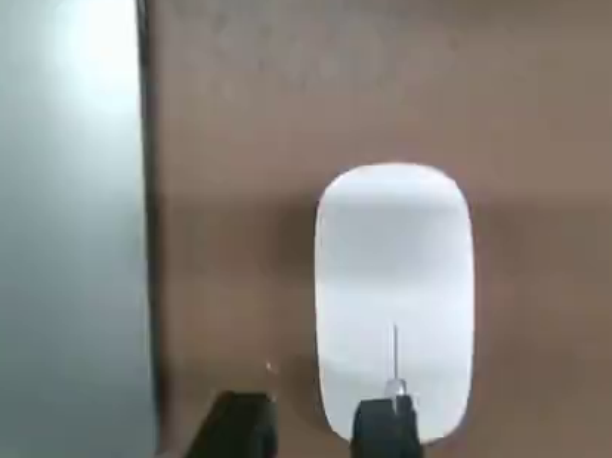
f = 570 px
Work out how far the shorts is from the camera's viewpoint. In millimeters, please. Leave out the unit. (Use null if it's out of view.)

null

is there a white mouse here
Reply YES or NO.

YES

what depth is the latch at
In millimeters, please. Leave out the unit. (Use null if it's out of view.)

null

